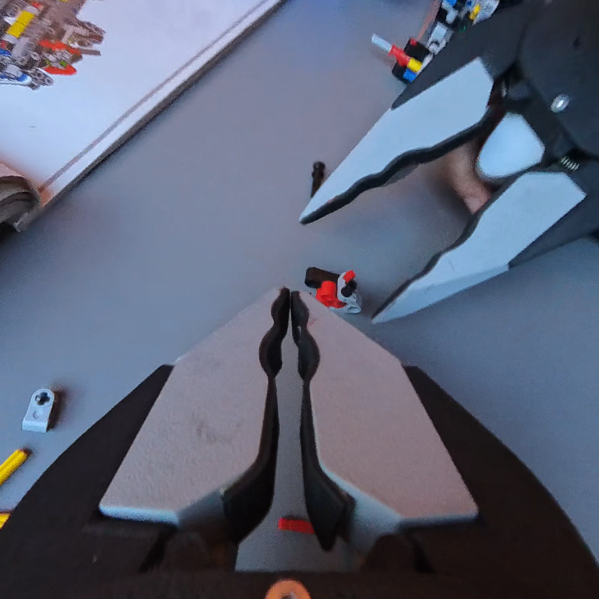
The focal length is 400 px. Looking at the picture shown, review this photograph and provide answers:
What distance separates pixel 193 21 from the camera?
0.27 metres

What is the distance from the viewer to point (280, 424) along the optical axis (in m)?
0.18

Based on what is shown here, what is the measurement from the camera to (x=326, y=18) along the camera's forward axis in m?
0.33

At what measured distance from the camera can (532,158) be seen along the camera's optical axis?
19.0 cm

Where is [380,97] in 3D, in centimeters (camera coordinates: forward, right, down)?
(30.5, 5.8, -14.4)

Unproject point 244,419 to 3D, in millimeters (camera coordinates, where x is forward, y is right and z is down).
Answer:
(80, -12, 25)

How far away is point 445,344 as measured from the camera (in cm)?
22.7

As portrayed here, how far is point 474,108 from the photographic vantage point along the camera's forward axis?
182 mm

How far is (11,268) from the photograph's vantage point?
16.7 centimetres

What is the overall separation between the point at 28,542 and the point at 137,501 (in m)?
0.02

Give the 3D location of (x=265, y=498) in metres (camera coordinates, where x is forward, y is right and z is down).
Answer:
(0.074, -0.007, 0.039)

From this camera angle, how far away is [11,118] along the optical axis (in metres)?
0.19

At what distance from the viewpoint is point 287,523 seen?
154mm

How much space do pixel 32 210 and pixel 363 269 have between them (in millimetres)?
164

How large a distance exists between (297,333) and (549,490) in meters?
0.18

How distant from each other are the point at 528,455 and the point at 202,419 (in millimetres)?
206
